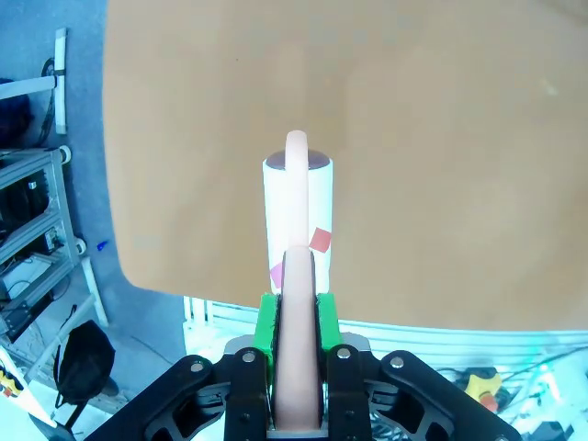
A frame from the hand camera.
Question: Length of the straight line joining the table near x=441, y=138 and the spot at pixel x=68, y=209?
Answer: 61.1 inches

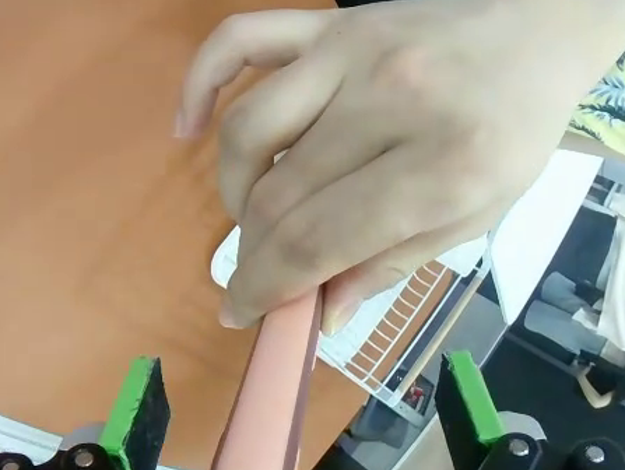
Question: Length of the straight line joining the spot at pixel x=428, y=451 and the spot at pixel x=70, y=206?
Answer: 71.7 inches

